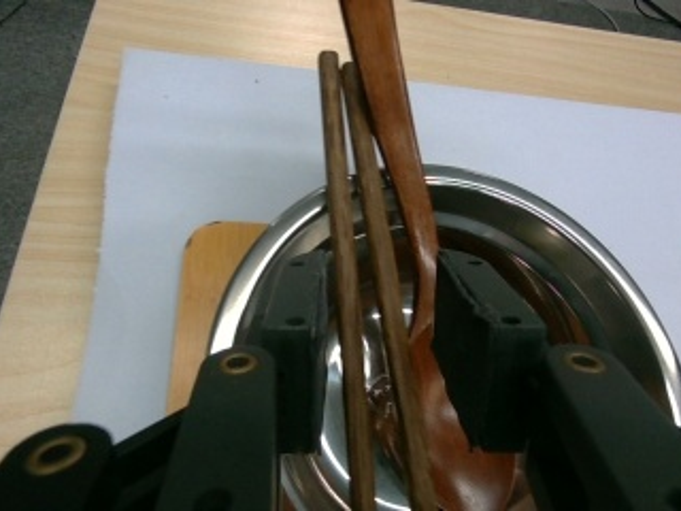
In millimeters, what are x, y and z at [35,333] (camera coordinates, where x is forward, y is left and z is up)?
(175, 116, -30)

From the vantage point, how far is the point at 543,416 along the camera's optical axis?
0.231 ft

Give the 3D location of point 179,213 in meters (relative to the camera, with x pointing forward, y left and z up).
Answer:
(0.185, 0.064, 0.017)

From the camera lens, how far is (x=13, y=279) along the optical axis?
0.183 meters

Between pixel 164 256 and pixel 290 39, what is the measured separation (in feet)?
0.525

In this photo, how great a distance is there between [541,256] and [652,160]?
0.142 metres

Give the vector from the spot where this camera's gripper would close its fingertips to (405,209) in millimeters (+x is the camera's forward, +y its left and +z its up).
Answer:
(27, -10, 22)

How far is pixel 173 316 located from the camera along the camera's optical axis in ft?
0.549

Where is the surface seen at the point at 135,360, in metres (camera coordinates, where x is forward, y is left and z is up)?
(0.159, 0.071, -0.036)

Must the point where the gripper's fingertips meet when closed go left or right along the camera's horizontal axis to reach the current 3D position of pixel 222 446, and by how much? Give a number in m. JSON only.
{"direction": "left", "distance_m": 0.024}

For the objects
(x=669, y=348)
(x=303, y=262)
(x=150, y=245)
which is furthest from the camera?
(x=150, y=245)

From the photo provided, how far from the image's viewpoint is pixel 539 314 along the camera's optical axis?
0.528 feet

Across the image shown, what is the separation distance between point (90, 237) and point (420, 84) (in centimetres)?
17.3

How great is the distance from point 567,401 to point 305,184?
0.507 feet

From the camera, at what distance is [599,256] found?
14.7cm

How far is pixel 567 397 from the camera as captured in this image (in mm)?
63

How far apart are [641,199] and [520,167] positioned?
66 mm

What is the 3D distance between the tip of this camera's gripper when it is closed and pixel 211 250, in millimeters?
86

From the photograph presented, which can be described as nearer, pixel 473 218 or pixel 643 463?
pixel 643 463

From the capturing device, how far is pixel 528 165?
0.746 ft

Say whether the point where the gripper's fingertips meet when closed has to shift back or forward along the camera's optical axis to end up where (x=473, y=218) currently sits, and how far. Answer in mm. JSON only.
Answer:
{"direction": "forward", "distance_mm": 44}

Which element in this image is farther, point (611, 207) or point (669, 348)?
point (611, 207)

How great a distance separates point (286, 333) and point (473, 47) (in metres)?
0.277

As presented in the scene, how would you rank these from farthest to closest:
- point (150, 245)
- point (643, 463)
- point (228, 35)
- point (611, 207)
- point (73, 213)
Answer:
point (228, 35)
point (611, 207)
point (73, 213)
point (150, 245)
point (643, 463)

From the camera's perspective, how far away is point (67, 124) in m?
0.217

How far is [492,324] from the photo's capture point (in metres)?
0.074

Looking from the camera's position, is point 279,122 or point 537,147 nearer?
point 279,122
